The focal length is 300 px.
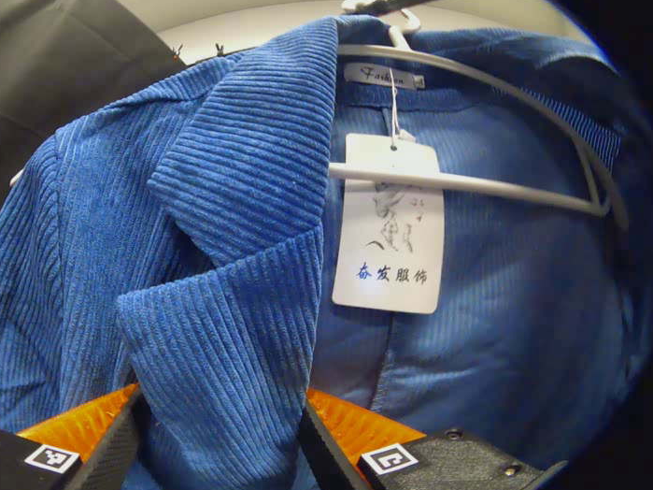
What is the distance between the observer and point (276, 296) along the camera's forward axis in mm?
102

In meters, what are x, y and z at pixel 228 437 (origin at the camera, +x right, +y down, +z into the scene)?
(-0.031, 0.087, 0.092)

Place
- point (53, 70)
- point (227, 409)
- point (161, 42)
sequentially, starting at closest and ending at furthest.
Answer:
point (227, 409), point (53, 70), point (161, 42)

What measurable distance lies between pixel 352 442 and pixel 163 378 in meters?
0.08

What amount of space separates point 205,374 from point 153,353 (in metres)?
0.02

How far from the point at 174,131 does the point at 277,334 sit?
0.388 feet

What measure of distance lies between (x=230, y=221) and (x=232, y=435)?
9.6cm

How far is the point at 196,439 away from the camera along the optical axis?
0.296ft

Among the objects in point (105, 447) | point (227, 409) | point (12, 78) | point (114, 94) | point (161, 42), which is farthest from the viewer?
point (161, 42)

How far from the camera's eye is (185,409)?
0.09 m

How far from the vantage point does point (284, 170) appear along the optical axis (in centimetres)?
10.5

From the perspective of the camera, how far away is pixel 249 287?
0.324 ft

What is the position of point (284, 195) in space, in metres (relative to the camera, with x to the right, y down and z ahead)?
(-0.014, -0.020, 0.104)

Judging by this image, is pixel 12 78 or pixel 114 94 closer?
pixel 12 78

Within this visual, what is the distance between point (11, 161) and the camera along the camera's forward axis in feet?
1.01

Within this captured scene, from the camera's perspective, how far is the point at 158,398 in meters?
0.09

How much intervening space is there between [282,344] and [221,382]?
0.03 meters

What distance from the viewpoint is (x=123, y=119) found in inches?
4.61

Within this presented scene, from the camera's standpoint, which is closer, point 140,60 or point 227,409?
point 227,409

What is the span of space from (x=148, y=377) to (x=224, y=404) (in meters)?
0.03

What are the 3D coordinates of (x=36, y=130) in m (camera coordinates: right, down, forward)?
(-0.575, -0.295, 0.359)

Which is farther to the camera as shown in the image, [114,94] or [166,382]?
[114,94]

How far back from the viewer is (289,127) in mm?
110
